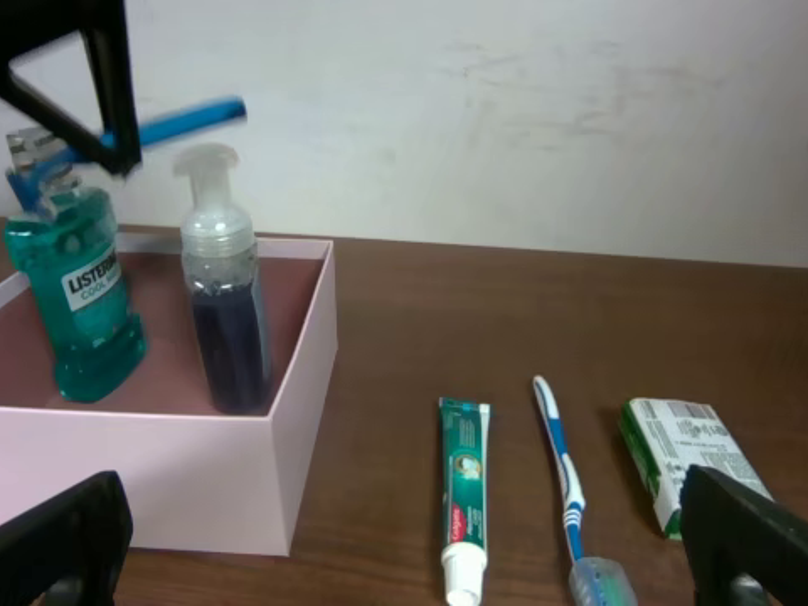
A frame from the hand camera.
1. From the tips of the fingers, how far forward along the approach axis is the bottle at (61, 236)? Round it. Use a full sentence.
Moving straight along its axis, the tool tip reaches the level of the bottle at (61, 236) after 23 cm.
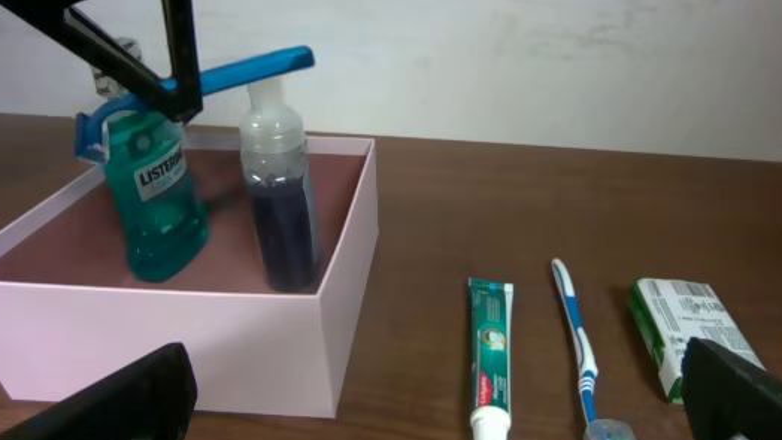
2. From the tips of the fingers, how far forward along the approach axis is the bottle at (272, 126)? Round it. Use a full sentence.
Moving straight along its axis, the tool tip reaches the level of the bottle at (272, 126) after 23 cm.
